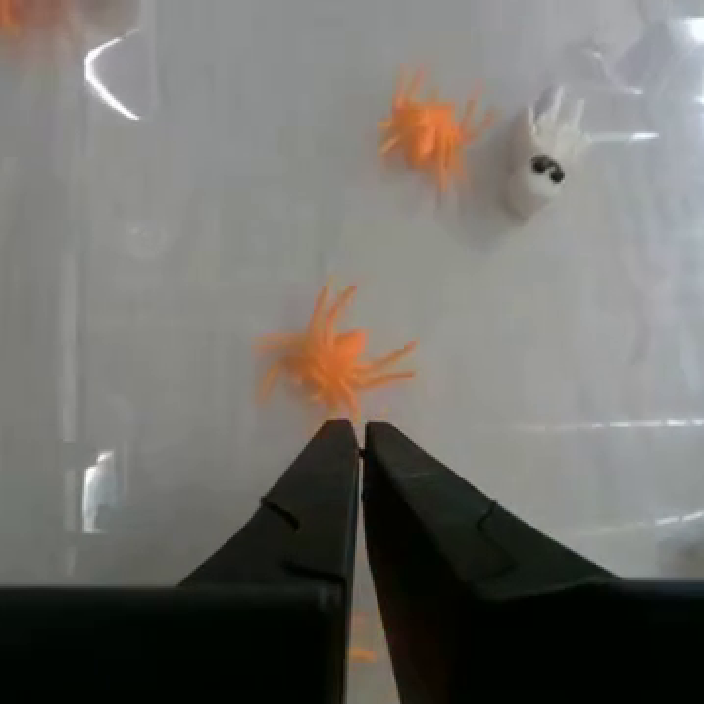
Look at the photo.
Question: With 1 cm more along my pointing direction, would I still be short of the orange spider at x=340, y=399? Reply YES or NO.
Answer: YES

Question: How far must I translate sideways so my jaws align with the orange spider at x=340, y=399 (cm)?
Answer: 0.4 cm to the left

